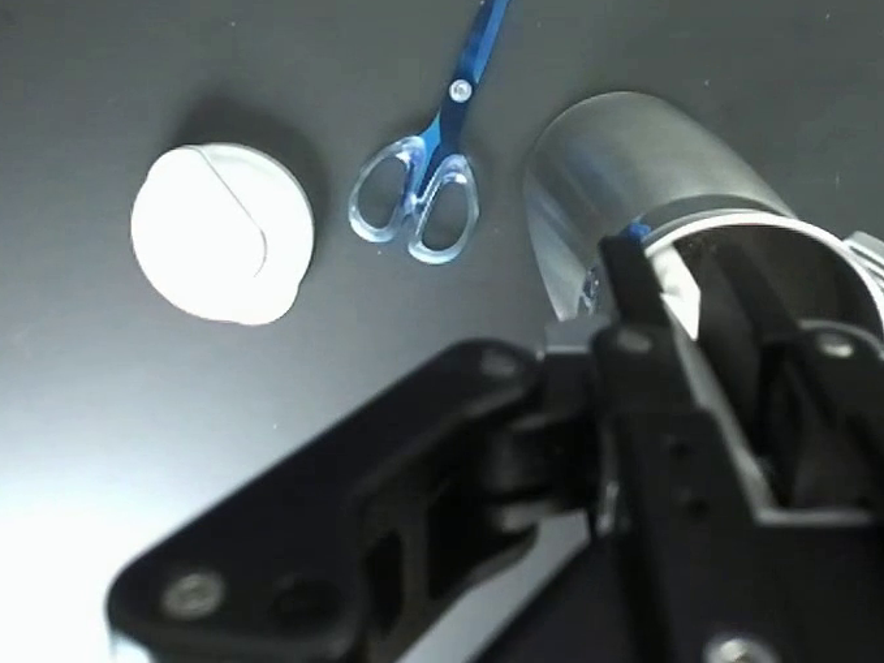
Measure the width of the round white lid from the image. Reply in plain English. The span of the round white lid from edge to edge is 3.5 inches.
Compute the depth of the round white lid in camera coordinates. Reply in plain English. The z-distance from the camera to the round white lid is 18.2 inches.
